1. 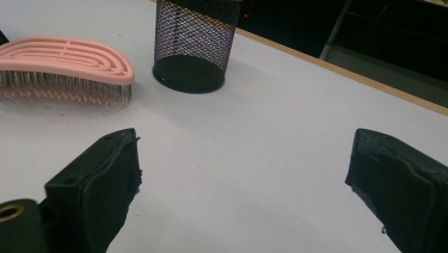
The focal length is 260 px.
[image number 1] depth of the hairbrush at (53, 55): 21.7 cm
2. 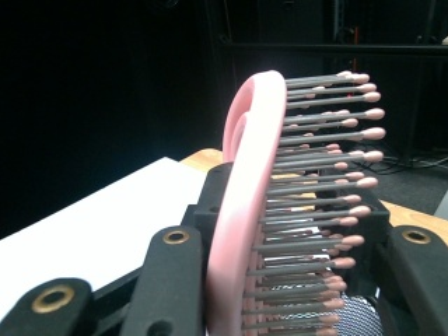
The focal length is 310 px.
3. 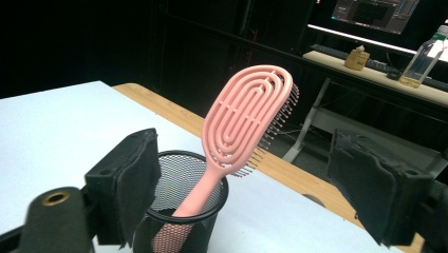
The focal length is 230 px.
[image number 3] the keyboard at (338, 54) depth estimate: 127.1 cm
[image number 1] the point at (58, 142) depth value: 18.4 cm
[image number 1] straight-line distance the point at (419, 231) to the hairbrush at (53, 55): 26.2 cm
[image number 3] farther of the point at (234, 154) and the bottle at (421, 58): the bottle at (421, 58)
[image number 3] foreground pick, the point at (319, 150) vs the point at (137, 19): the point at (137, 19)
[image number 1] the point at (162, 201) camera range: 16.4 cm
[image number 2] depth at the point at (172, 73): 133.1 cm
